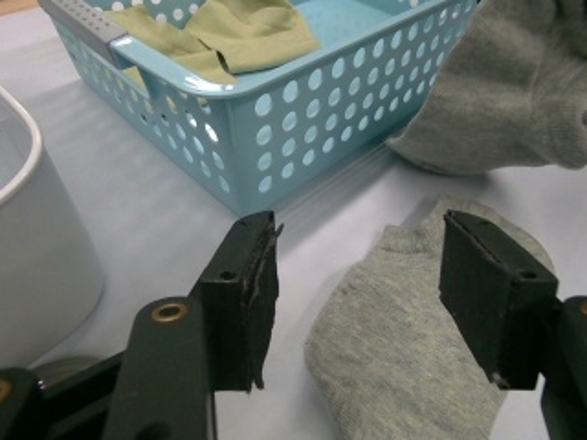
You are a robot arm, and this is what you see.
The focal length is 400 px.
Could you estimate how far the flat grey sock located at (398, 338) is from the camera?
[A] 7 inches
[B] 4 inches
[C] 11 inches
[A] 7 inches
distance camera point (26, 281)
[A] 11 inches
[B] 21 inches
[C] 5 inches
[C] 5 inches
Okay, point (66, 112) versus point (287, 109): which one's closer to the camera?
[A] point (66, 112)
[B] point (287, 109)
[B] point (287, 109)
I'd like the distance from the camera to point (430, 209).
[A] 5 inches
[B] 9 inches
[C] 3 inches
[B] 9 inches
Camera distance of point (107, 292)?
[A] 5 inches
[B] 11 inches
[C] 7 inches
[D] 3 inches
[C] 7 inches
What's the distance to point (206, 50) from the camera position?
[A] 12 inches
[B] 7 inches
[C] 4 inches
[A] 12 inches
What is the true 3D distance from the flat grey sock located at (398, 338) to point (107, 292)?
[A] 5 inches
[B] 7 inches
[A] 5 inches
